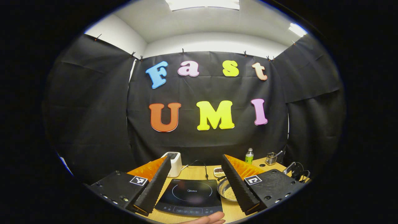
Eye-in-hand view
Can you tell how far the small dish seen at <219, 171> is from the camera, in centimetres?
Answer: 57.3
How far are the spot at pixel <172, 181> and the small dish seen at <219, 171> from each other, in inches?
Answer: 12.9
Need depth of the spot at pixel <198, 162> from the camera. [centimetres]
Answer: 79.2
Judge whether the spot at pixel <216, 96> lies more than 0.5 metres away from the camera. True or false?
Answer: True
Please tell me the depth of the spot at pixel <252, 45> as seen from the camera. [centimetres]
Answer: 102.5
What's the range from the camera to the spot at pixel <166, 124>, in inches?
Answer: 34.0
